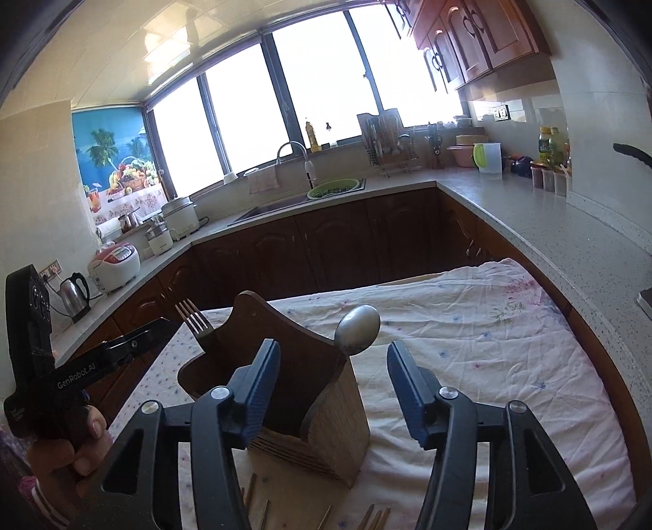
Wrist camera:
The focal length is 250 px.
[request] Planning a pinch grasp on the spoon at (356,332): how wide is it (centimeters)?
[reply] 3.4 centimeters
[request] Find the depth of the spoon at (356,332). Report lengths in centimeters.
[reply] 15.6 centimeters
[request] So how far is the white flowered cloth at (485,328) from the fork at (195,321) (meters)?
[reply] 0.363 meters
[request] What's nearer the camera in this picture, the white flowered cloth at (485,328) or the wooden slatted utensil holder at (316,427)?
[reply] the wooden slatted utensil holder
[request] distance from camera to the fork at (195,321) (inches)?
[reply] 8.6 inches
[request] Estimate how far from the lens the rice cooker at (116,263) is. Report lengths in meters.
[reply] 0.895 meters
